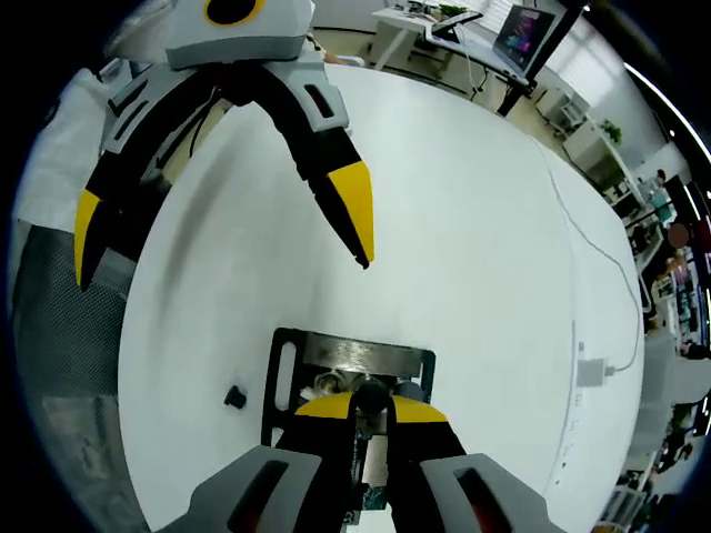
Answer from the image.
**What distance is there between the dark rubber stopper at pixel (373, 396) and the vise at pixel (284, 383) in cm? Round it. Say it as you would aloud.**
Nine centimetres

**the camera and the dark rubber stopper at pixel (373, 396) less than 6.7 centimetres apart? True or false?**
False

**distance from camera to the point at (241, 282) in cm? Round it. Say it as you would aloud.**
Eighteen centimetres

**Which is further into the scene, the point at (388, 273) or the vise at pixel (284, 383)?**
The point at (388, 273)

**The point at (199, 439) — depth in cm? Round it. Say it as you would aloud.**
Fourteen centimetres

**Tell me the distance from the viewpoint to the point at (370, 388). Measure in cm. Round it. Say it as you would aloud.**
Twelve centimetres

